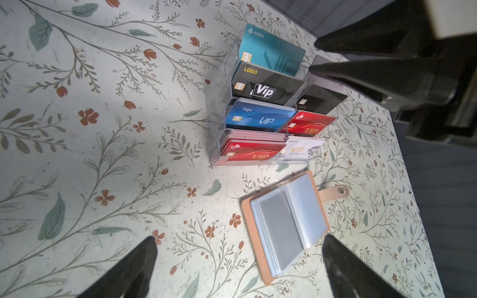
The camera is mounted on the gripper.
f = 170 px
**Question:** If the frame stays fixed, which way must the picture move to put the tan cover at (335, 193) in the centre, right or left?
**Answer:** Left

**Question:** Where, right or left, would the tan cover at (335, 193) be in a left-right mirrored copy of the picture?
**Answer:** Left

